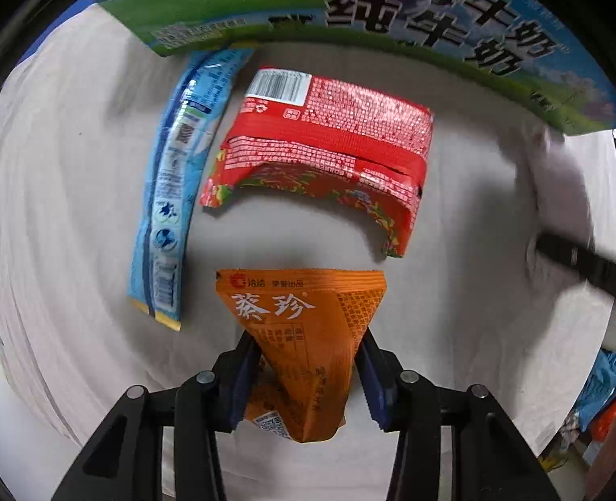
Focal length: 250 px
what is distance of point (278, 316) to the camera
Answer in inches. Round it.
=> It's roughly 3 inches from the lens.
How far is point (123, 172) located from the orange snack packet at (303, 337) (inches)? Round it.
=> They're about 8 inches apart.
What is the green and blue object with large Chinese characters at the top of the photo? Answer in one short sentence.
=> It is a milk carton or box.
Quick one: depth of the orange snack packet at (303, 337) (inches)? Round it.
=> I'd say 3 inches.
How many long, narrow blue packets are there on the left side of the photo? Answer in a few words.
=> Just one.
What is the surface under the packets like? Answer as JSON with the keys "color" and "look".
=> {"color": "off-white", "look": "slightly wrinkled, like fabric"}
